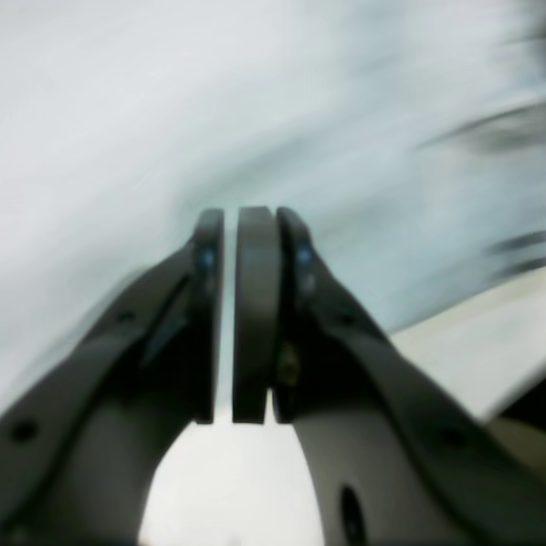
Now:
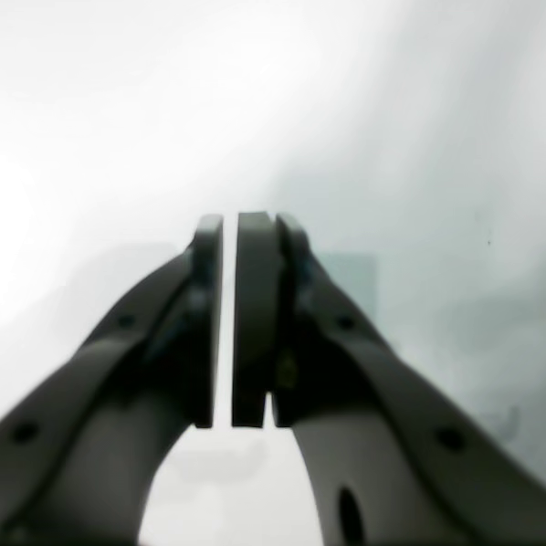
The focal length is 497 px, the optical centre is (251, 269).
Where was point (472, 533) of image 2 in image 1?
on the gripper
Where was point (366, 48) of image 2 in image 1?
out of view
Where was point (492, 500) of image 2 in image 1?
on the gripper
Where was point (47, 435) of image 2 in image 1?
on the gripper
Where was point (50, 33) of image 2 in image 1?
out of view
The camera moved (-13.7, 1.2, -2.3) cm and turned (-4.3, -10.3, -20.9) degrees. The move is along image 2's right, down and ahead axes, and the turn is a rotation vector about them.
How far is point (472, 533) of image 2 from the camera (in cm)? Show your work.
Same point in image 1: it moves with the camera, so can't triangulate
Depth by eye ≈ 4.9 cm
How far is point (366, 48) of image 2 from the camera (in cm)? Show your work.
Same point in image 1: out of view, so can't triangulate
Depth by eye ≈ 16.1 cm
